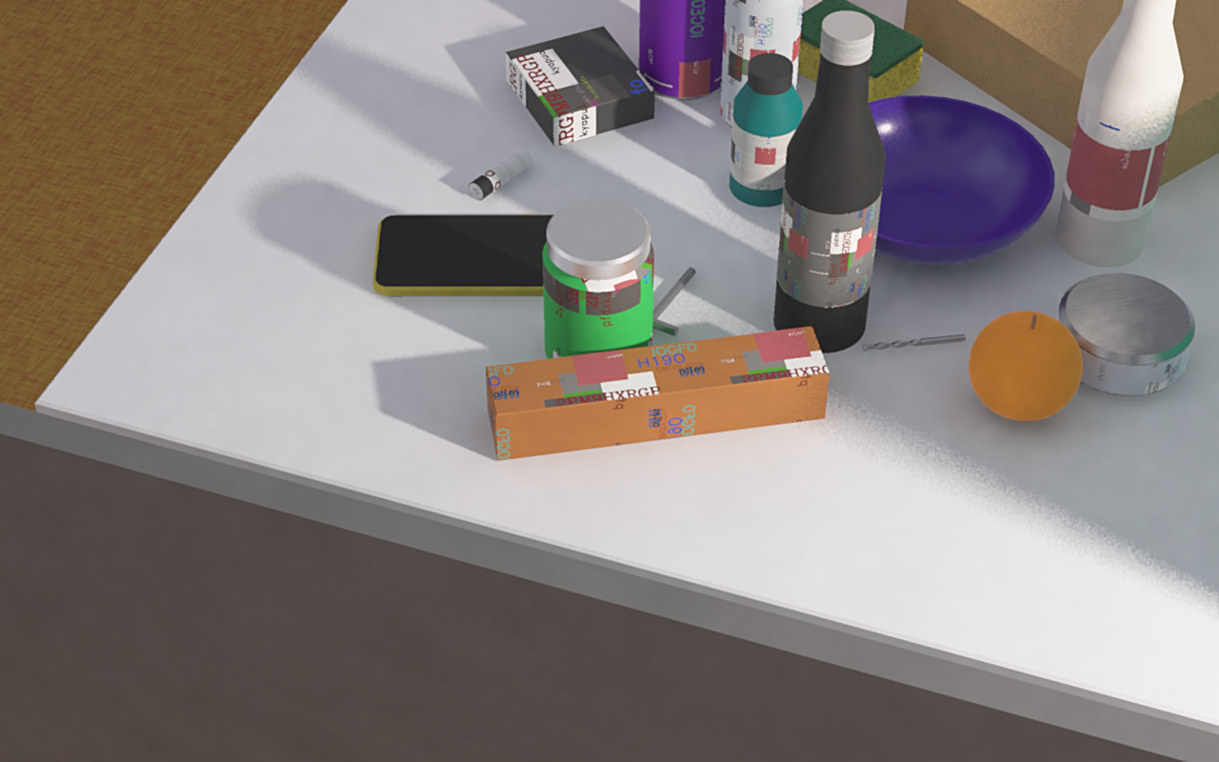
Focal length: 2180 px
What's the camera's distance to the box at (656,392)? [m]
Around 1.31 m.

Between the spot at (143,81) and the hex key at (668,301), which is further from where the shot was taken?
The spot at (143,81).

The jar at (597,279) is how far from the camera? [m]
Around 1.31 m.

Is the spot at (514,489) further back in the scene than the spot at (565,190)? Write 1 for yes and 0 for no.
0

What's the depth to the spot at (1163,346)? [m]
Around 1.35 m.

